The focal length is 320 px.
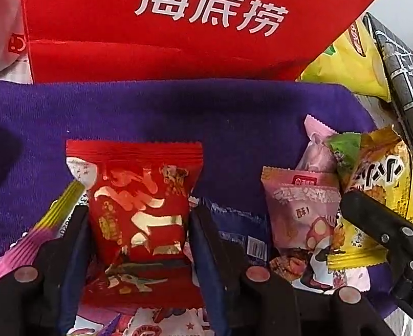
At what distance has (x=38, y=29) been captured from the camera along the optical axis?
6.05 inches

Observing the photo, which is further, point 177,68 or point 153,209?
point 177,68

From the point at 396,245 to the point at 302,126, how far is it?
5.98 inches

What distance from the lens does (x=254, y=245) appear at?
0.201 meters

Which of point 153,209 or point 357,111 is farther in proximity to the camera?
point 357,111

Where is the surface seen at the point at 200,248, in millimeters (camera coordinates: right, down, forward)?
(-2, 26, 101)

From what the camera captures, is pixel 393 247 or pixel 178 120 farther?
pixel 178 120

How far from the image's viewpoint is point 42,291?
7.0 centimetres

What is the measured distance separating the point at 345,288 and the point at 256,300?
26 millimetres

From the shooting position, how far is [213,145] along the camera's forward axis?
23.4 cm

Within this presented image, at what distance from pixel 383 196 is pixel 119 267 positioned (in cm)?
14.5

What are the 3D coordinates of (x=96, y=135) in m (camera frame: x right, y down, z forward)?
(-0.073, -0.021, 0.199)

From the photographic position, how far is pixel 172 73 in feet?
0.715

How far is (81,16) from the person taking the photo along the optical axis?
15.5 cm

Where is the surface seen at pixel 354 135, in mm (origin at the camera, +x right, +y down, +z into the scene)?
(128, -24, 247)

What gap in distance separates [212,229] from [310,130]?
17.5cm

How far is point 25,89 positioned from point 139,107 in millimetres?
77

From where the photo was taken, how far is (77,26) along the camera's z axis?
0.161 meters

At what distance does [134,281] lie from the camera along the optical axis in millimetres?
103

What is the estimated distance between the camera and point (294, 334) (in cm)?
6.3

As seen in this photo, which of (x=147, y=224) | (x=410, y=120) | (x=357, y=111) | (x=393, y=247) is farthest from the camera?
(x=410, y=120)

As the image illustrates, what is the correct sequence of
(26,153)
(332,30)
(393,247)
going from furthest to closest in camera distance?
(332,30) → (26,153) → (393,247)

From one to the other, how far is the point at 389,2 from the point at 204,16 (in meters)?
0.378
